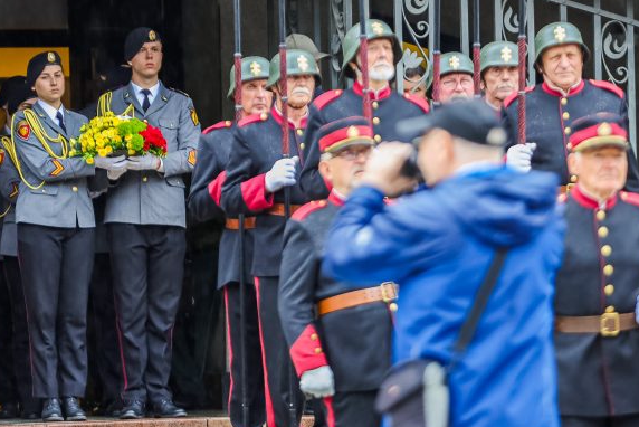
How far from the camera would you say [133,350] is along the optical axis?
65.7 feet

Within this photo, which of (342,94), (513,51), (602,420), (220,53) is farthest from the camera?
(220,53)

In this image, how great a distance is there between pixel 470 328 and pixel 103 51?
52.1ft

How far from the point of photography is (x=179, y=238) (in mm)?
20388

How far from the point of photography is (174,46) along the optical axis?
24.7 meters

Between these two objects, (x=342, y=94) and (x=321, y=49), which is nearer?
(x=342, y=94)

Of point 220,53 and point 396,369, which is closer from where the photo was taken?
point 396,369

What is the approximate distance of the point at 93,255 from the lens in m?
20.2

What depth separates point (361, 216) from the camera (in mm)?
9657

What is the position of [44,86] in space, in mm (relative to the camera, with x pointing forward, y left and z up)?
(20363, 1620, 746)

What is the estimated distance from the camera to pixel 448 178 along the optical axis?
30.7 ft

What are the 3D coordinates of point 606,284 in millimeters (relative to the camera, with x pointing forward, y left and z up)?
(12134, -1002, -248)

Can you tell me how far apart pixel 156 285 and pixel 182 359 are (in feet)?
10.2

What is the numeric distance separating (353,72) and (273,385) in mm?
1561

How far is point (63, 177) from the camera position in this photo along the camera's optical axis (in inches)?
780

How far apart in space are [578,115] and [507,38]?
4.80 metres

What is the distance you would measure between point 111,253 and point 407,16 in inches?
98.2

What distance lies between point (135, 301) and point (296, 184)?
15.6 ft

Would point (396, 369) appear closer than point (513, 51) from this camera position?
Yes

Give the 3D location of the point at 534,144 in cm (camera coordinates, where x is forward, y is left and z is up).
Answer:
(1578, -98, 31)

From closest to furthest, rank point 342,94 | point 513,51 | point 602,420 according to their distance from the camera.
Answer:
point 602,420, point 342,94, point 513,51

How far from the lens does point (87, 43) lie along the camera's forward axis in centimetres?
2503

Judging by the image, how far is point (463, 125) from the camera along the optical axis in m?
9.31
